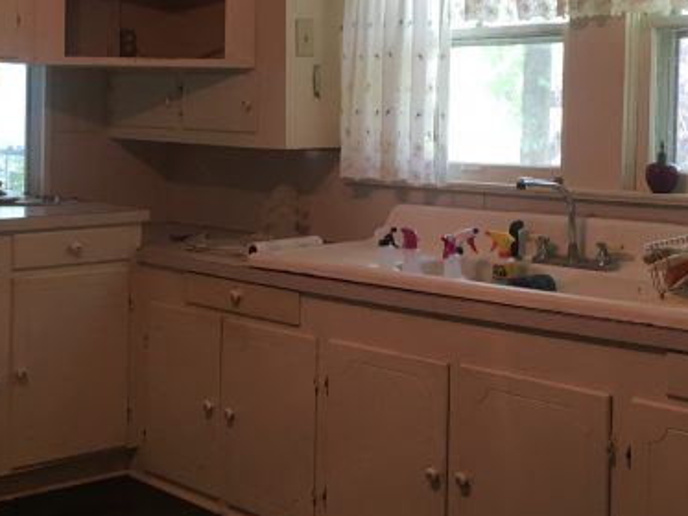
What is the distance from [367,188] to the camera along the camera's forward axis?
3883mm

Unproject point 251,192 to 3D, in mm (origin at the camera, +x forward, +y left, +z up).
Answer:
(4289, 345, 245)

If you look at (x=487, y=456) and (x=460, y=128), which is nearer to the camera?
(x=487, y=456)

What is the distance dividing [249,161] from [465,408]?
1702 mm

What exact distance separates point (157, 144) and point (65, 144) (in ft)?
1.32

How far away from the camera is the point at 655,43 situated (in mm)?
3213

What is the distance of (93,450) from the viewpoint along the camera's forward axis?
12.6 feet

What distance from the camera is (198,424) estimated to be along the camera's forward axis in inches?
144

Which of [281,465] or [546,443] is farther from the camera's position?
[281,465]

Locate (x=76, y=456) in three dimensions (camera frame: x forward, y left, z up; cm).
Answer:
(382, 89, -65)

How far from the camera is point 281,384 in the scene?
3.35 m

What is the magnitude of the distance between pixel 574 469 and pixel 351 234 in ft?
4.75

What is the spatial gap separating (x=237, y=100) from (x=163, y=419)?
1104 millimetres

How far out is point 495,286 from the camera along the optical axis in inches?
112

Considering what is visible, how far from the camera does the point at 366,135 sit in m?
3.80

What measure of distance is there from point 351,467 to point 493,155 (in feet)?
3.55

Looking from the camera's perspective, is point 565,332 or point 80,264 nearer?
point 565,332

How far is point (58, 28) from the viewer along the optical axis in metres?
3.90

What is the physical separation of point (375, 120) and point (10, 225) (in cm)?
122

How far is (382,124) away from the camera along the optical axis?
3746 mm

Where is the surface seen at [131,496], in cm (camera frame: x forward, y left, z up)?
(376, 69, -77)
